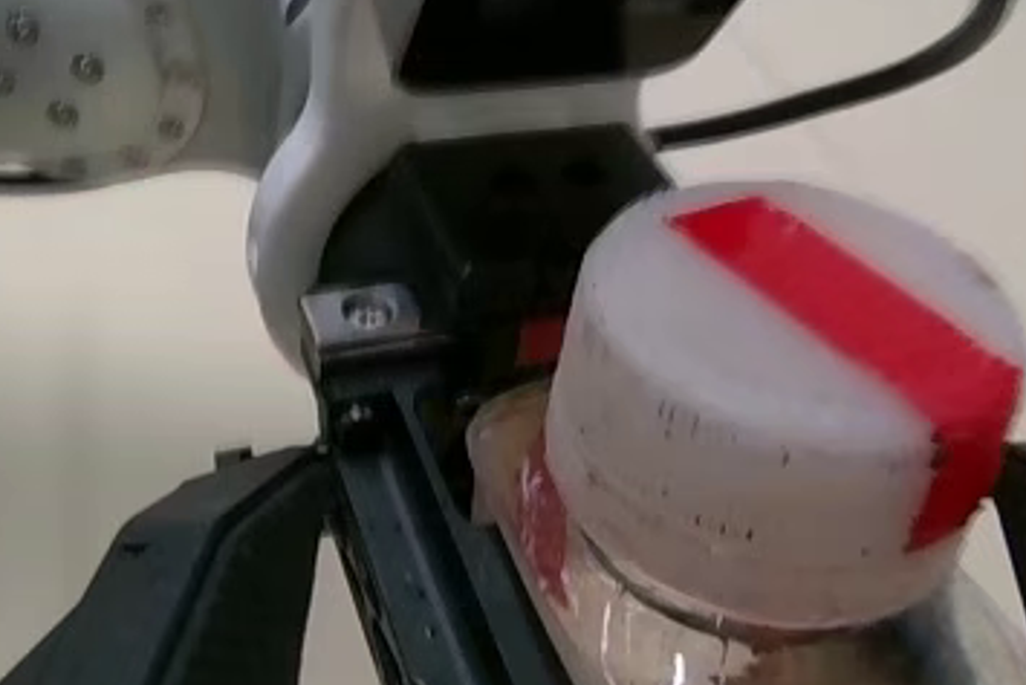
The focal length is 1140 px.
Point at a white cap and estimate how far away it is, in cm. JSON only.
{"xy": [787, 382], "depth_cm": 8.7}
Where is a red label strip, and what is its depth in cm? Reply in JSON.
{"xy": [897, 339], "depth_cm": 9.2}
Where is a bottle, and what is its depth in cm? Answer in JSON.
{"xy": [749, 469], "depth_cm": 8.6}
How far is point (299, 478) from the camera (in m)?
0.089
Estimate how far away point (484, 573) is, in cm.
10.6
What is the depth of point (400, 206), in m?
0.146
